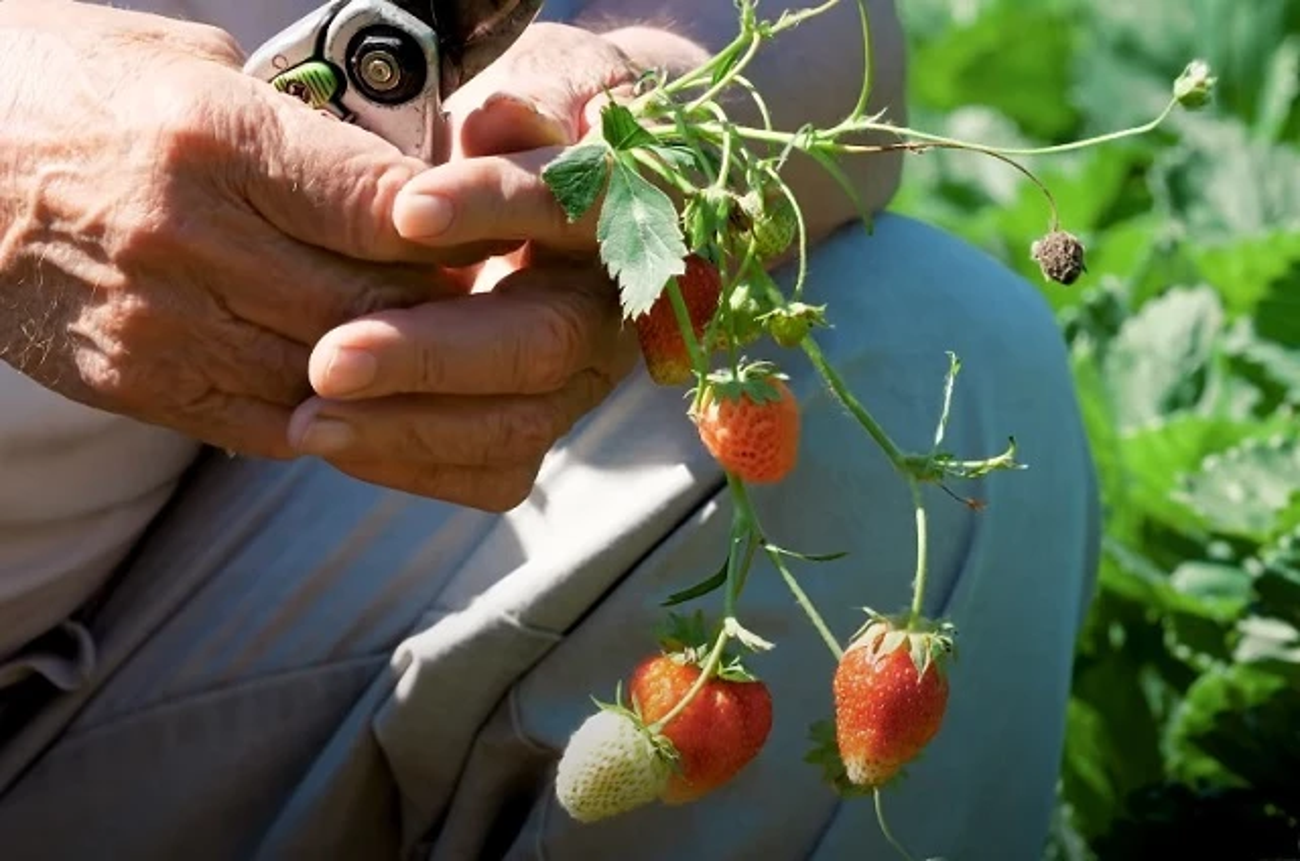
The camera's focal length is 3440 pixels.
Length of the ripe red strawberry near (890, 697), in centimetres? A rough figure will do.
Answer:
4 centimetres
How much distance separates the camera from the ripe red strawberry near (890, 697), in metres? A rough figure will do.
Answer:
0.75 metres
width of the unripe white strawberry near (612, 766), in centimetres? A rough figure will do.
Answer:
2 centimetres
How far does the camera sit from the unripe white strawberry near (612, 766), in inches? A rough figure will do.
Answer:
30 inches
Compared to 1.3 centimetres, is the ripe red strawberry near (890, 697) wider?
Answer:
yep
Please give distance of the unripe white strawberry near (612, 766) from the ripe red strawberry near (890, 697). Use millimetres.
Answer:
64 millimetres
